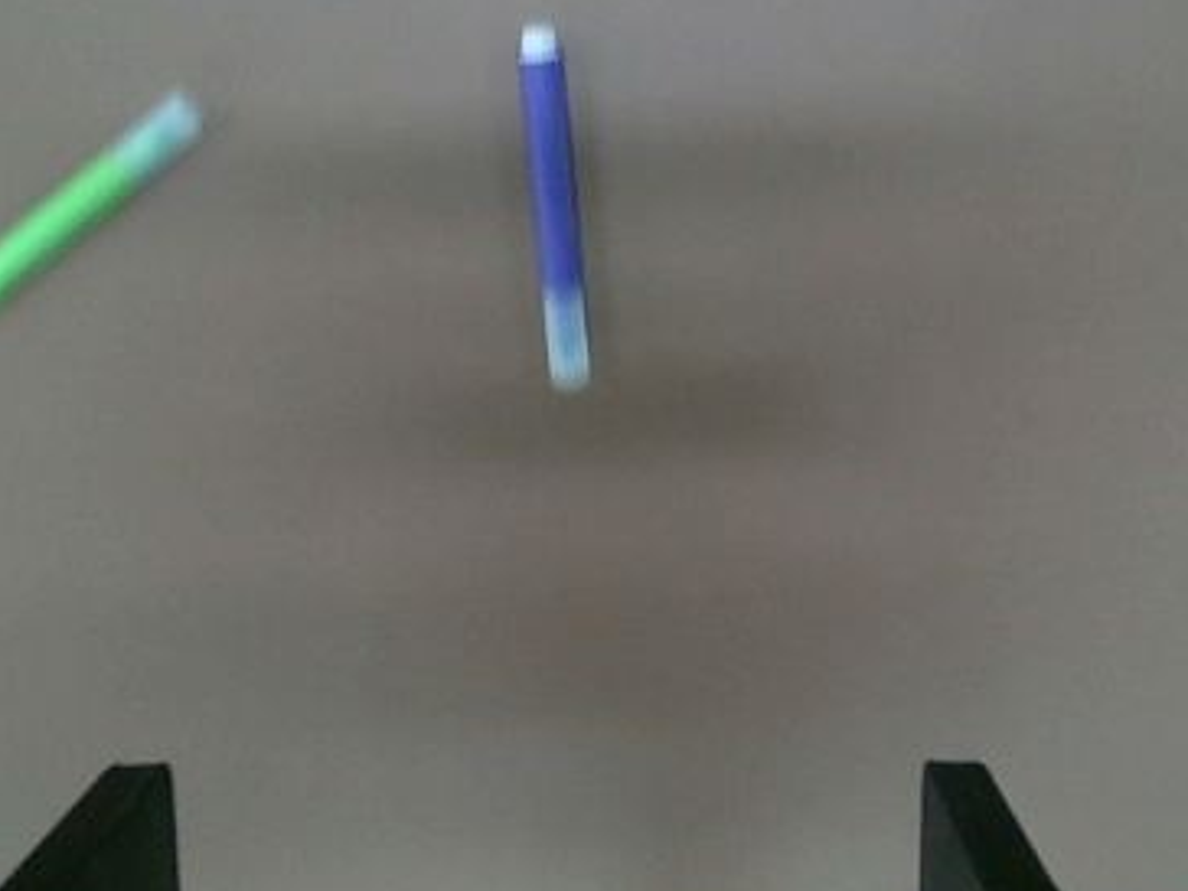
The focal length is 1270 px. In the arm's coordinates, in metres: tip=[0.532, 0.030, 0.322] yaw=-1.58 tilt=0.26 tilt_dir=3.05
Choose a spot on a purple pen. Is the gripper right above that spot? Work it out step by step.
Purple pen: at (549, 200)
Spot straight below the gripper: (620, 182)
Offset right in the picture ≈ -0.026 m
Offset up in the picture ≈ -0.005 m
Picture right, in the arm's axes = (cos(yaw), sin(yaw)) = (cos(-1.58), sin(-1.58)) = (-0.009, -1.000)
Picture up, in the arm's axes = (-sin(yaw), cos(yaw)) = (1.000, -0.009)
Move = offset right × picture right + offset up × picture up = -0.026 × (-0.009, -1.000) + (-0.005) × (1.000, -0.009) = (-0.005, 0.026) m
Goal = tip + move = (0.532, 0.030) + (-0.005, 0.026) = (0.527, 0.056) m
Length of the move = √((-0.005)² + 0.026²) = 0.026 m
Lined up (within 0.02 m)? 0.026 ≥ 0.02, so no
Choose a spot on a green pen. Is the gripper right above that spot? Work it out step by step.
Green pen: at (60, 220)
Spot straight below the gripper: (620, 182)
Offset right in the picture ≈ -0.213 m
Offset up in the picture ≈ -0.011 m
Picture right, in the arm's axes = (cos(yaw), sin(yaw)) = (cos(-1.58), sin(-1.58)) = (-0.009, -1.000)
Picture up, in the arm's axes = (-sin(yaw), cos(yaw)) = (1.000, -0.009)
Move = offset right × picture right + offset up × picture up = -0.213 × (-0.009, -1.000) + (-0.011) × (1.000, -0.009) = (-0.009, 0.213) m
Goal = tip + move = (0.532, 0.030) + (-0.009, 0.213) = (0.523, 0.243) m
Length of the move = √((-0.009)² + 0.213²) = 0.213 m
Lined up (within 0.02 m)? 0.213 ≥ 0.02, so no
